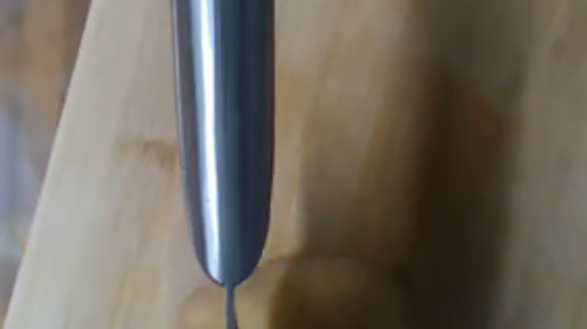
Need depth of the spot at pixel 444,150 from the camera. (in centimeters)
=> 30.9 cm
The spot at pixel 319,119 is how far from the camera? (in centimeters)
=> 30.3 cm
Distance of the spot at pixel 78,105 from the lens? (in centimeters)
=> 29.5 cm
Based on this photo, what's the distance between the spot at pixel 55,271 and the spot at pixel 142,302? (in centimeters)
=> 3.0 cm
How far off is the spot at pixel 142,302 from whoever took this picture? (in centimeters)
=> 30.8 cm
